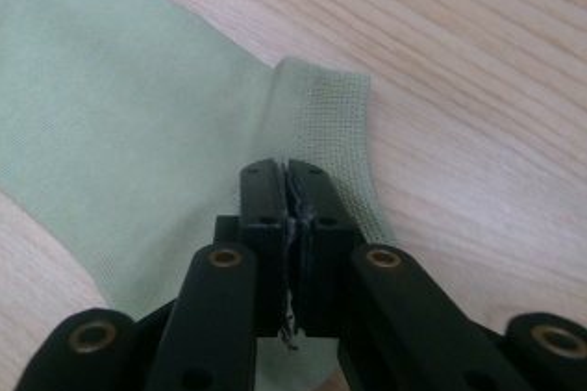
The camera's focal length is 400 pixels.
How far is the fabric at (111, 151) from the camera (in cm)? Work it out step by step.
True size ≈ 8.2 cm
Endpoints: (68, 249), (177, 6)
Size in pixels = √((177 - 68)² + (249 - 6)²) = 266 px
Distance = focal length · true size / size in pixels = 400 · 8.2 / 266 = 12.3 cm
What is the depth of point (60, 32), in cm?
12.7
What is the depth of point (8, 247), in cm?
11.5
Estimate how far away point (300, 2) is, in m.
0.130
